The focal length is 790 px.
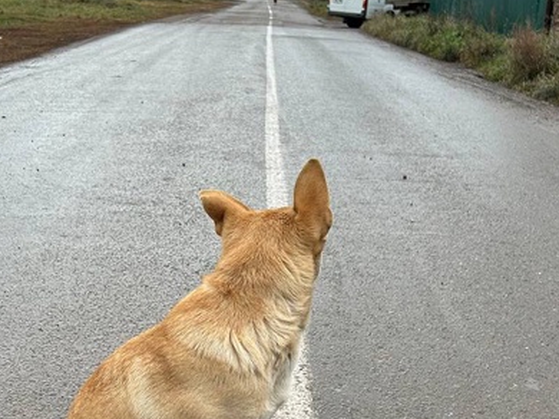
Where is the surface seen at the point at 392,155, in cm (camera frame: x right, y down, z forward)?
(122, -57, 874)

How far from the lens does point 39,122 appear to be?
9.65 m

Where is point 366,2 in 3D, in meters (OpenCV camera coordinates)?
(4.57, -10.90, 43.29)

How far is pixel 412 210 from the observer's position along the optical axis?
6.56 meters

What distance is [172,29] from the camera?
29.9 m

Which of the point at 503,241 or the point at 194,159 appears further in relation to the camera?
the point at 194,159

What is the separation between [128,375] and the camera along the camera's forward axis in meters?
2.17

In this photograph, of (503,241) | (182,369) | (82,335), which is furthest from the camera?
(503,241)

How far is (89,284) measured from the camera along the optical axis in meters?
4.62

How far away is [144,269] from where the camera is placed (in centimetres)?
491

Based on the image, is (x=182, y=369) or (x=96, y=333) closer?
(x=182, y=369)

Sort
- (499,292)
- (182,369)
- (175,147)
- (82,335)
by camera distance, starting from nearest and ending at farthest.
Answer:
(182,369)
(82,335)
(499,292)
(175,147)

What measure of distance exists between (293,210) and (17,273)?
2.98 meters

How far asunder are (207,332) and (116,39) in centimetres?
2293

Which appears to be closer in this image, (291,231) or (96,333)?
(291,231)

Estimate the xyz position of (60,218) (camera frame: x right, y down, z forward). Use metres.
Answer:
(-1.65, 0.07, 5.88)

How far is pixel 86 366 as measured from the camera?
360cm

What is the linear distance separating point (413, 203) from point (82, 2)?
42.1m

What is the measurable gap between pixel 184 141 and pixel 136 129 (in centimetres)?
85

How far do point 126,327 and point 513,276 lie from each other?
2538 mm

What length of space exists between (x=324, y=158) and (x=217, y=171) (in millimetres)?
1386

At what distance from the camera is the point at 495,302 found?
15.2ft

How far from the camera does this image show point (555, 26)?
1938 cm
